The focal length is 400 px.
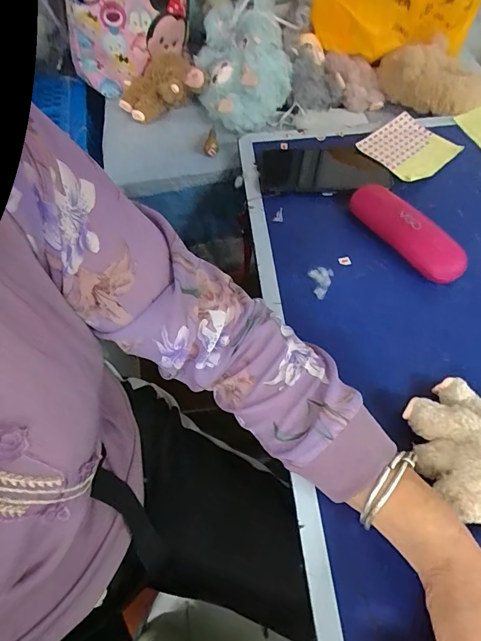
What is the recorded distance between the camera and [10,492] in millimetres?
251

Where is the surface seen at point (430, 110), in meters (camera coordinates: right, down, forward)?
(0.281, -0.311, 0.590)

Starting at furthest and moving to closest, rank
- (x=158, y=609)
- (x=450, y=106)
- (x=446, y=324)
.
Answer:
(x=158, y=609)
(x=450, y=106)
(x=446, y=324)

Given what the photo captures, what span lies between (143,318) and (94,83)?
543mm

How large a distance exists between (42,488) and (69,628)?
0.202 m

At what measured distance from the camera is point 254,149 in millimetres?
549

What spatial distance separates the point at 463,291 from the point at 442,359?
0.274 feet

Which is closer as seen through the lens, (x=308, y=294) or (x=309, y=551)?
(x=309, y=551)

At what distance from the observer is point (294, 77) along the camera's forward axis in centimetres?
57.4

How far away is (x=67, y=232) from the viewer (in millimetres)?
229

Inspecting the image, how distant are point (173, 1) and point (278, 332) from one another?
1.760 feet

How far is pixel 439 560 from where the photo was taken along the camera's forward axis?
25.8 cm

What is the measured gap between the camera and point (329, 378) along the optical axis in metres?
0.327

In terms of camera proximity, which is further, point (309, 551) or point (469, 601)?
point (309, 551)

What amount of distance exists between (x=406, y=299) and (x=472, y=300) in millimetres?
65

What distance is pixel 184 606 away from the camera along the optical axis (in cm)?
73.7

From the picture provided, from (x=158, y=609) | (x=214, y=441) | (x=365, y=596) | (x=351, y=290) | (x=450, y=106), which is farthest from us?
(x=158, y=609)

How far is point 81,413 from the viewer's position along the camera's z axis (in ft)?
0.944

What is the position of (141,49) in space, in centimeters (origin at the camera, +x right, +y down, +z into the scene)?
(-14.9, -40.6, 59.7)

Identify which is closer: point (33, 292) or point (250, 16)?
point (33, 292)

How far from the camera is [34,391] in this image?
0.793 ft

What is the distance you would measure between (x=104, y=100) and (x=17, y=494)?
2.043 feet

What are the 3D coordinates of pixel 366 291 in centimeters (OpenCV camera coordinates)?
(13.9, -3.2, 44.2)
